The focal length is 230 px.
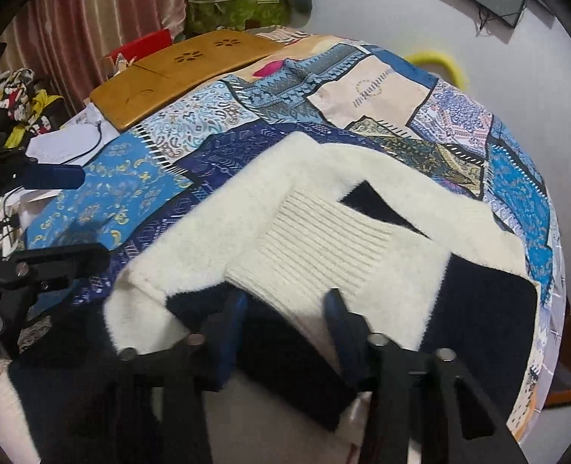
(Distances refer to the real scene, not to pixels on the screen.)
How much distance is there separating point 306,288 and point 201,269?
0.058m

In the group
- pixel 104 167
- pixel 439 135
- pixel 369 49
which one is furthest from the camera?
pixel 369 49

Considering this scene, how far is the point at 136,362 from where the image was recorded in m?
0.059

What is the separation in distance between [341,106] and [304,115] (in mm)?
80

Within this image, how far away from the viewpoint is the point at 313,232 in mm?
132

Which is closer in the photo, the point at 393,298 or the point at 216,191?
the point at 393,298

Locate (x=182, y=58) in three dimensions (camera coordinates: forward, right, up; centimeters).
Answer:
(45.3, -27.2, 47.0)

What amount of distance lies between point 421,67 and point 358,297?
4.578ft

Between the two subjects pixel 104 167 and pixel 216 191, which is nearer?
pixel 216 191

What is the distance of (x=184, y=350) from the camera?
68 mm

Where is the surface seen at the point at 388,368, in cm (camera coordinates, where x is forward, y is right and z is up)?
(5.8, 3.2, -4.2)

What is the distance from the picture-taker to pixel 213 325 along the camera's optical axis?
85 mm

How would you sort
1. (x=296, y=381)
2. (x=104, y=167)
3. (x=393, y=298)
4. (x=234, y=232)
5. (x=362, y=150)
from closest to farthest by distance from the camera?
(x=296, y=381), (x=393, y=298), (x=234, y=232), (x=362, y=150), (x=104, y=167)

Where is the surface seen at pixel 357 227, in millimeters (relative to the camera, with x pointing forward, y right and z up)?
(131, 41, 3)

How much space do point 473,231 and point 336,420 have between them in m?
0.177

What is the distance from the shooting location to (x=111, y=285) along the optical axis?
125mm

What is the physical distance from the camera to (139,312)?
0.102 metres

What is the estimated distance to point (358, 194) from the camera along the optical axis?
15.2 centimetres

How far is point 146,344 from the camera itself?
3.61 inches

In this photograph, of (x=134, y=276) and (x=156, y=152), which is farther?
(x=156, y=152)

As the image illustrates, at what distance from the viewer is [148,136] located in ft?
0.772

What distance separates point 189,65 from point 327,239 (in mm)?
577

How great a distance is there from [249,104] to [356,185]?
0.237 meters
